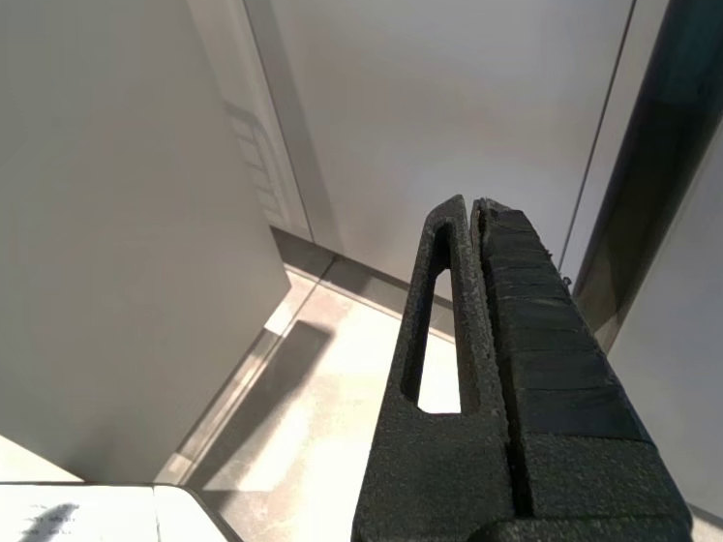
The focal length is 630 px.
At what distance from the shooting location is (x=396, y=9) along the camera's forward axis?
459 millimetres

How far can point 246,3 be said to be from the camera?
1.758ft

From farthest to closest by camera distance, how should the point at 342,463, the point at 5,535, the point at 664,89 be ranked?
the point at 342,463
the point at 5,535
the point at 664,89

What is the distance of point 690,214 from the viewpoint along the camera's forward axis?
14.40 inches

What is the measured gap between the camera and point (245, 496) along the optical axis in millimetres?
779

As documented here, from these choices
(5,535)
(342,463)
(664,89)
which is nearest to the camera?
(664,89)

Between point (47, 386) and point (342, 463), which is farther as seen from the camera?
point (342, 463)

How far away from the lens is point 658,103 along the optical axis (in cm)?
41.3

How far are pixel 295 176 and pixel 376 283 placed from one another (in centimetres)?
23.9

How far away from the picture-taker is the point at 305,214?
802 mm

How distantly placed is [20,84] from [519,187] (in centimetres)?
39.0

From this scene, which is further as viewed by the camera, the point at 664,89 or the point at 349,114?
the point at 349,114

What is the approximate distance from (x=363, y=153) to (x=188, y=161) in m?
0.17

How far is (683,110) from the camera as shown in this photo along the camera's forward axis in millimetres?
405

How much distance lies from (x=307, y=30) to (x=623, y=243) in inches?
13.29

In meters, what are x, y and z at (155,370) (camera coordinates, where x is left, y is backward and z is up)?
(0.223, -0.709, -0.107)

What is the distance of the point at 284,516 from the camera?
2.494 ft

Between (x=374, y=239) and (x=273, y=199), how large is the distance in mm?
149

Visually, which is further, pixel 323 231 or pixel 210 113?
pixel 323 231

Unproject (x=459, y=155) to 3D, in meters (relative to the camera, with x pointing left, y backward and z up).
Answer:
(-0.090, -0.559, 0.106)

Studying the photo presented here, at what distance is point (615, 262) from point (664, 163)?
135mm

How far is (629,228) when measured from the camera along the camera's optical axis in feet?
1.75

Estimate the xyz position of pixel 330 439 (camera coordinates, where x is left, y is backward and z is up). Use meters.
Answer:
(0.037, -0.801, -0.212)
